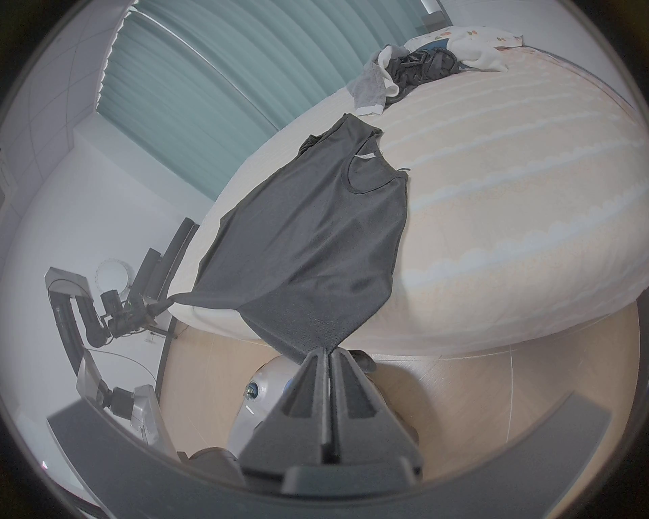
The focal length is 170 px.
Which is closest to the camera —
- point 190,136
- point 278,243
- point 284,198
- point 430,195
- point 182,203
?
point 430,195

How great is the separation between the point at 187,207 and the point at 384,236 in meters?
2.852

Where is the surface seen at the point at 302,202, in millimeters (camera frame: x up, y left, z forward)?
(103, 39, 309)

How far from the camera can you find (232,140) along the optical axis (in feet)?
5.336

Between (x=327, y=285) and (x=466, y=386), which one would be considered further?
(x=466, y=386)

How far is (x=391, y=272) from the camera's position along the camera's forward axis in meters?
0.149

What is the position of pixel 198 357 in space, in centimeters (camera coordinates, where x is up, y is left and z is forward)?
(-83.5, 106.6, 117.3)

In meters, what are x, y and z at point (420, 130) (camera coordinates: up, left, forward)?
(0.209, -0.156, 0.222)

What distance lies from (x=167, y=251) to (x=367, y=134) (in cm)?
266.7

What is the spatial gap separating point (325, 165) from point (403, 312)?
31.3 cm

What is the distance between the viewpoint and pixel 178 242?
1967 mm

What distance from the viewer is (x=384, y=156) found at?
9.48 inches

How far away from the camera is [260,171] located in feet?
2.305

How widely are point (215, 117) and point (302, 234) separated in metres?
2.173

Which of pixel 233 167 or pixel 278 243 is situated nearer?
pixel 278 243

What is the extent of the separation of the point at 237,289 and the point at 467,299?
1.091ft

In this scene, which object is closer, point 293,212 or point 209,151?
point 293,212

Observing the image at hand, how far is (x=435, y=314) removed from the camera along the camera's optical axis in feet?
0.428

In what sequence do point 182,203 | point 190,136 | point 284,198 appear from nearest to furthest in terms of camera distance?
point 284,198 < point 190,136 < point 182,203

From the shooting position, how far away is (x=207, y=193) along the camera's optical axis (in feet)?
7.701

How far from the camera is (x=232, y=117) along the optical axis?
1.384 metres

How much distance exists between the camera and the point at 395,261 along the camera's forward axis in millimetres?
153

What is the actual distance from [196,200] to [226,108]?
1400 mm
